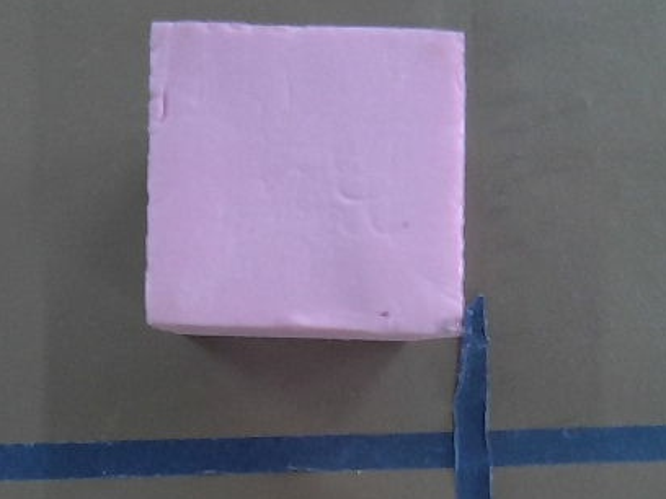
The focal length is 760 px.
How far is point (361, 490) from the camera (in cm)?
20.4
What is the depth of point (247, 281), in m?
0.147
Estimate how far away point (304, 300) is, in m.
0.147
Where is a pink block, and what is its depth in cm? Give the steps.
Pixel: (307, 144)
Opposite edges: (150, 179), (463, 183)
Span in the image = sqrt((463 - 150)^2 + (183 - 179)^2) = 313 px
Real span ≈ 6.1 cm
Depth = focal length * real span / span in the image = 760 * 6.1 / 313 = 14.8 cm
